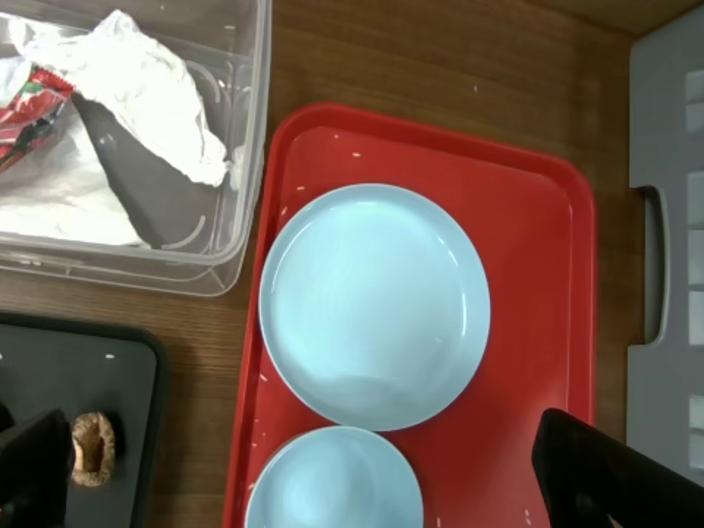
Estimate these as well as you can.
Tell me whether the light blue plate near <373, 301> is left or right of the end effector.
right
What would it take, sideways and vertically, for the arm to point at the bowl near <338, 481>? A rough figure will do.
right 2 centimeters, down 22 centimeters
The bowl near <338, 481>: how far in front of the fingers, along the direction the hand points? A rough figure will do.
~17 centimeters
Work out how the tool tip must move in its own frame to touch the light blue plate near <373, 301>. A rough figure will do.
right 5 centimeters, down 12 centimeters, forward 25 centimeters
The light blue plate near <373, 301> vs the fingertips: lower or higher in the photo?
higher
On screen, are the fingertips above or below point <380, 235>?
below
